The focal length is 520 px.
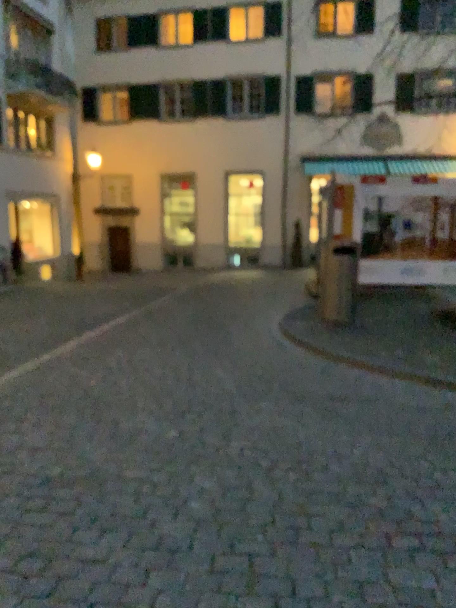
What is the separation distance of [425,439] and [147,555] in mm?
2099

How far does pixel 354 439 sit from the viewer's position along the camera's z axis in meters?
3.47

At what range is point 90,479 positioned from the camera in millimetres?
2900

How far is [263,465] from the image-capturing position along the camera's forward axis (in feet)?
10.2

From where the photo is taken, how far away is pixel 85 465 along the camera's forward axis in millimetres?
3076

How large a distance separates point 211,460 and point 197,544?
0.85m

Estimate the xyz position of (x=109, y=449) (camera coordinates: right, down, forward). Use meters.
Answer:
(-0.76, 0.97, 3.31)

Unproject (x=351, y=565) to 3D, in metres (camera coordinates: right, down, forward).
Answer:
(0.52, 1.13, 2.17)

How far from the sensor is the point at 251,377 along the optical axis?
481 centimetres

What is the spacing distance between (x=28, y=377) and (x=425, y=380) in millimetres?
3702

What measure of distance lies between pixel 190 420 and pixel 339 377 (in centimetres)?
167

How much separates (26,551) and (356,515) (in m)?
1.55

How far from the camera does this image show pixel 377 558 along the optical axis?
2219 millimetres

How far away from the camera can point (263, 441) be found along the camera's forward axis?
344 centimetres

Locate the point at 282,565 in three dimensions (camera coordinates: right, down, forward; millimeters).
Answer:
(233, 1122, 2160)

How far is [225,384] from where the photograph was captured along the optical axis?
4621 millimetres

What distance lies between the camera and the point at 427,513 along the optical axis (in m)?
2.57
